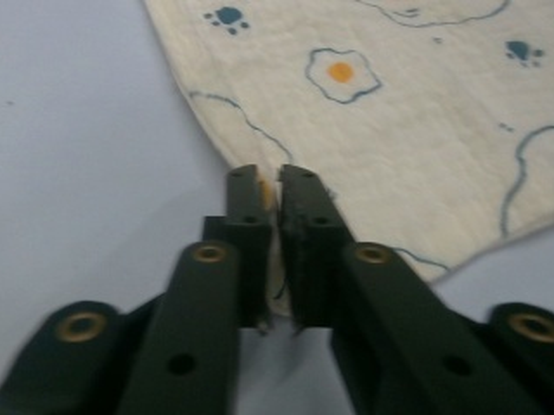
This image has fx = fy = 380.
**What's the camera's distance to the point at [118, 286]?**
9.9 cm.

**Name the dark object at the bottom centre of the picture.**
It is a black two-fingered gripper.

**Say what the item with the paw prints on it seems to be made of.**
It seems to be made of a thin, soft woven fabric.

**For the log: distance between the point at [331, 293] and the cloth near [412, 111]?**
8.5 cm.

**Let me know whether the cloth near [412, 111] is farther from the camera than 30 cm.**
No.

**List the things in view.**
A cream patterned cloth, a black gripper and a plain pale surface are in view.

